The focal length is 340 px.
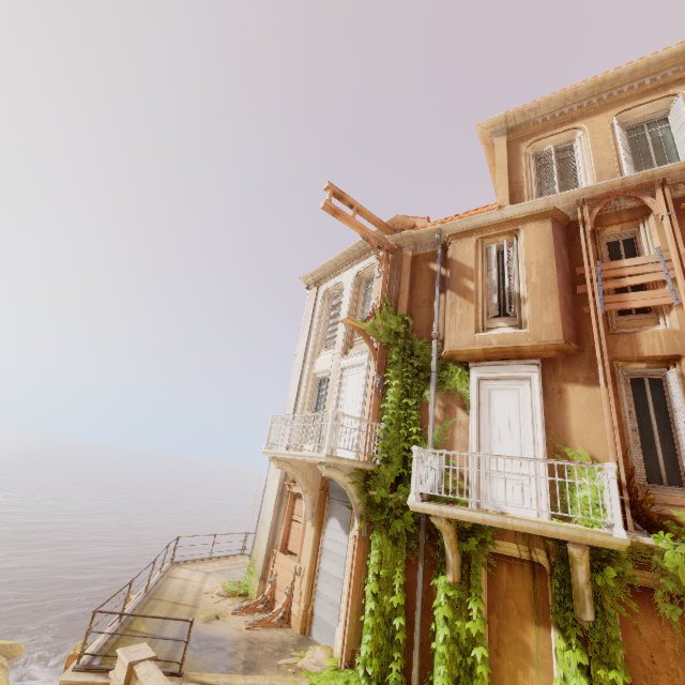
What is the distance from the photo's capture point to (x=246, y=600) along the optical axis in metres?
11.5

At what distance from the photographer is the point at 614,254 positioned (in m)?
9.11

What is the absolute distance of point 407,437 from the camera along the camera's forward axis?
9.52 m

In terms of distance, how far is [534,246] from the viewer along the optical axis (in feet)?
30.5

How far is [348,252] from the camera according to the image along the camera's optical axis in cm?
1423

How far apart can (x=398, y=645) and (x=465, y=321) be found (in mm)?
7863

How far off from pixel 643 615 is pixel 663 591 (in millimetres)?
747

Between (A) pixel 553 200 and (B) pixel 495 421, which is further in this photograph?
(A) pixel 553 200

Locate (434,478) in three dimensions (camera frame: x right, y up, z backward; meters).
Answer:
(2.23, -3.33, -8.35)

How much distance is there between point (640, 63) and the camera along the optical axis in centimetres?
961

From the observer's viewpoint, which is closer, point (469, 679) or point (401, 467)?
point (469, 679)

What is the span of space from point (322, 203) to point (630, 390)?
30.5 ft

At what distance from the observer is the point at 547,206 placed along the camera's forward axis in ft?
32.1

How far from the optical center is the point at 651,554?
20.1 feet

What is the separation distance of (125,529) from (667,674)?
70717mm

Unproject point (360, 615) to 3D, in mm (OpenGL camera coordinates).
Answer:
(424, -6562, -8219)

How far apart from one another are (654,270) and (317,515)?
36.8 feet

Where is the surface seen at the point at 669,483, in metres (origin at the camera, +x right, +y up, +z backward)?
(6.64, -2.86, -6.95)

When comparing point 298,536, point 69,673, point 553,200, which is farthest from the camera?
point 298,536

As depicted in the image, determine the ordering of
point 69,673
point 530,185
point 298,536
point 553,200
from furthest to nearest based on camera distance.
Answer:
1. point 298,536
2. point 530,185
3. point 553,200
4. point 69,673

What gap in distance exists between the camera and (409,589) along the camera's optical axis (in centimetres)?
820

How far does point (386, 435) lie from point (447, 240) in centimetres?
640

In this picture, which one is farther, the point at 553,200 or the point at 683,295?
the point at 553,200
